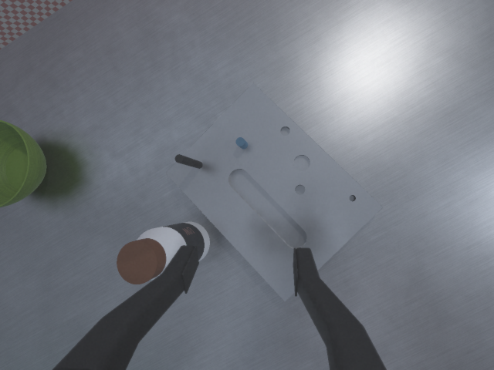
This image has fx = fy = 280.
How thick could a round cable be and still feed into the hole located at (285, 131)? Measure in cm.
0.9
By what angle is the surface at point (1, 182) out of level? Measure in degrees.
49
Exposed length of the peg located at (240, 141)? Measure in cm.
1.4
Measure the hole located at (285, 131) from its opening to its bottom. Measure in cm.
0.5
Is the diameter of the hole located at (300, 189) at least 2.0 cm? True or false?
False
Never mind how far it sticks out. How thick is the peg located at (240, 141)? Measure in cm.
0.8
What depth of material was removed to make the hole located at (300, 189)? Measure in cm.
0.9
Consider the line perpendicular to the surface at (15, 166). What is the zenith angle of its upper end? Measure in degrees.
0
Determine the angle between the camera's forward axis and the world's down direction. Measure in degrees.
12
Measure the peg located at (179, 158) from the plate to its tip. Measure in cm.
4.3
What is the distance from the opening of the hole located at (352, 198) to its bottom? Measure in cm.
0.9
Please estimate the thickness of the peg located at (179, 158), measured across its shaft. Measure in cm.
0.7
